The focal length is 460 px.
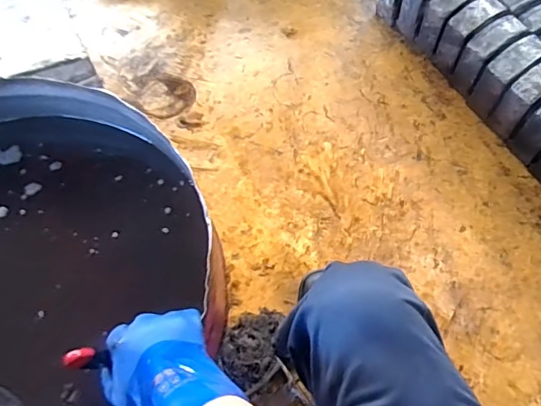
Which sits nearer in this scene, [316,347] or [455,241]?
[316,347]

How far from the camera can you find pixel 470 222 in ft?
3.145

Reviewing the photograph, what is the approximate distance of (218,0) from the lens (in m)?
1.241

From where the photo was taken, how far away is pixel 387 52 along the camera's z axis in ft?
3.752

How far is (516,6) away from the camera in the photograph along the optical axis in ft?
3.203

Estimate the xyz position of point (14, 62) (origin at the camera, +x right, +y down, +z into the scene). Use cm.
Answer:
(-61.0, -34.7, 118.2)

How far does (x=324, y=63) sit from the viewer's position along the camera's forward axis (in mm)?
1138

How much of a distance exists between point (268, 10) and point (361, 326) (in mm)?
1020

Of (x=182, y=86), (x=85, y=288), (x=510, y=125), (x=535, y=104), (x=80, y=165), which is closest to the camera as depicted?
(x=85, y=288)

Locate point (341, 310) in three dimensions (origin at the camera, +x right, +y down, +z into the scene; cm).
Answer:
(6.7, 9.5, 42.5)

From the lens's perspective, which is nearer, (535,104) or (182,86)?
(535,104)

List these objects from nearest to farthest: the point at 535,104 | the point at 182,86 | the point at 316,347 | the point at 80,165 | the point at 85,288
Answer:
the point at 316,347, the point at 85,288, the point at 80,165, the point at 535,104, the point at 182,86

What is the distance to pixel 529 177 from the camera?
0.989 m

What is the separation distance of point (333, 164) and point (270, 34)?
1.337ft

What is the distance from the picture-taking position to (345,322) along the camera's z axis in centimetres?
42.0

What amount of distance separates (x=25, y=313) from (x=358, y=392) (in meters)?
0.461

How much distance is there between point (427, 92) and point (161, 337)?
87.8cm

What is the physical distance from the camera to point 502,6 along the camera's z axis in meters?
0.977

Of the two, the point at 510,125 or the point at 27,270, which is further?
the point at 510,125

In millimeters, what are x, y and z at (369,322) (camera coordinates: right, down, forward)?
(90, 103, 411)

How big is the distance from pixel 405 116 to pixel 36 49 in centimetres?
92.9

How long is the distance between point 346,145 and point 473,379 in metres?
0.538

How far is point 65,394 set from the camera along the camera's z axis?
0.658 metres
